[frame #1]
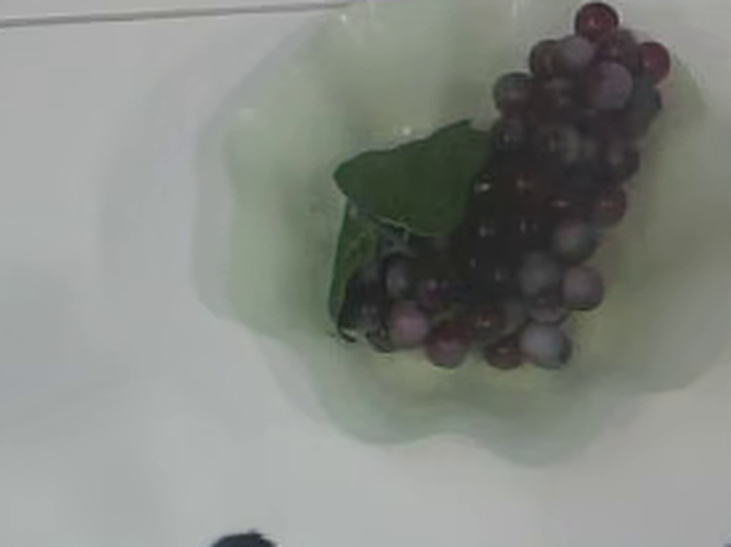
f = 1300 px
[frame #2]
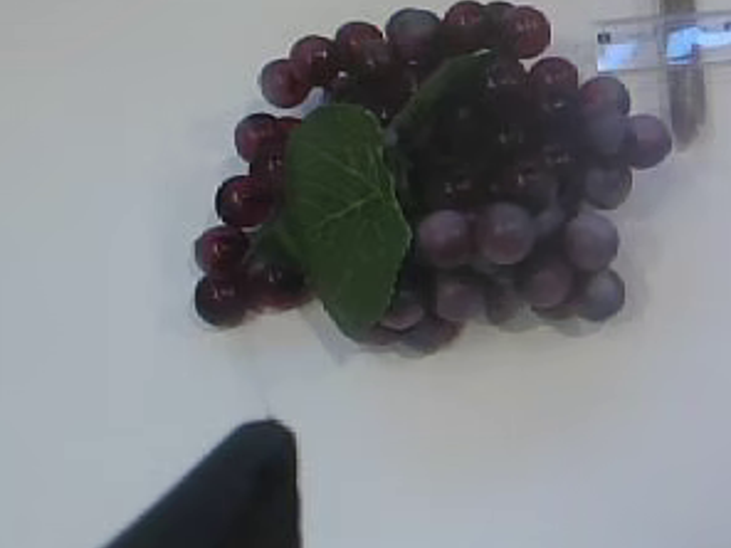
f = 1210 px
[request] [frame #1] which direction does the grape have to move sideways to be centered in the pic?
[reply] left
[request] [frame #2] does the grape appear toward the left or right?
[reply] right
